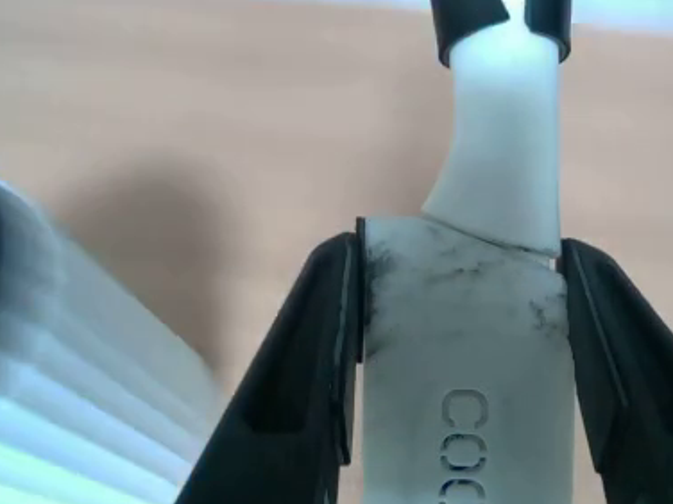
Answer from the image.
Camera-to-surface at (559, 383) range?
Options: 1 in | 9 in | 5 in | 3 in
=> 5 in
Camera-wise, the surface at (605, 138) or the blade flats at (466, 336), which is closer?
Options: the blade flats at (466, 336) | the surface at (605, 138)
=> the blade flats at (466, 336)
Any idea how far the surface at (410, 31) is from the blade flats at (466, 336)?
Options: 11 in | 21 in | 3 in | 6 in
=> 21 in
